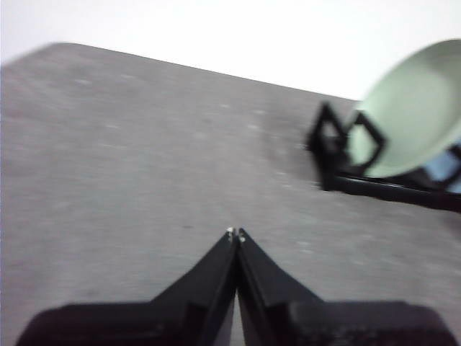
Measured left/right from the fingertips, the green plate at pixel (414, 116) sits 0.23 m to the right.
The z-distance from the camera to the green plate at pixel (414, 116) is 0.43 m.
